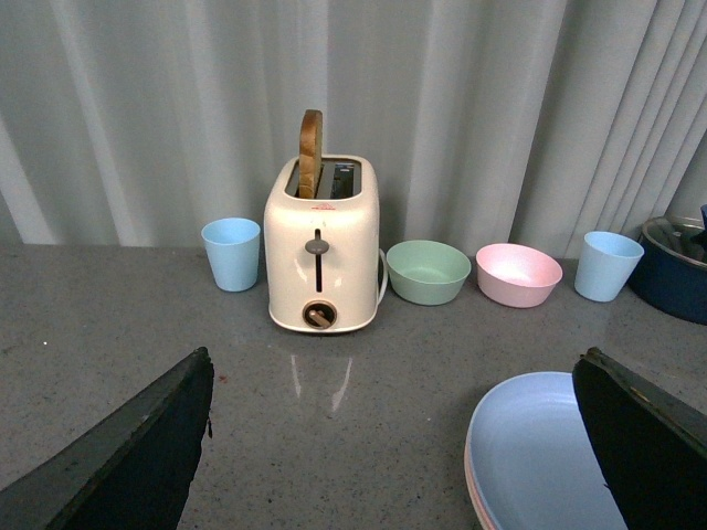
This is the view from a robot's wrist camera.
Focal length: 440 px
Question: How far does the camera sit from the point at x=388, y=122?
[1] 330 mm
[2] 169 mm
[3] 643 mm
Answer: 3

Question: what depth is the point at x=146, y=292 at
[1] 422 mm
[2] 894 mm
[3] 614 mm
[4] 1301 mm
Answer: 3

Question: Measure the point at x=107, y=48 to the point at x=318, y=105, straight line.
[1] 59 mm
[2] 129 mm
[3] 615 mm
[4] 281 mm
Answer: 4

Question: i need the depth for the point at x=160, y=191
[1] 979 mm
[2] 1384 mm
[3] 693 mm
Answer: 3

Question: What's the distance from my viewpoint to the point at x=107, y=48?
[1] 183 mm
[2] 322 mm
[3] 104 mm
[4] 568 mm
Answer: 4

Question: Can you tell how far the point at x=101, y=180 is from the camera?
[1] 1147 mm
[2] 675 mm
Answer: 2

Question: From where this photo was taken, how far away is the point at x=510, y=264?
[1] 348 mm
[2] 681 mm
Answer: 2

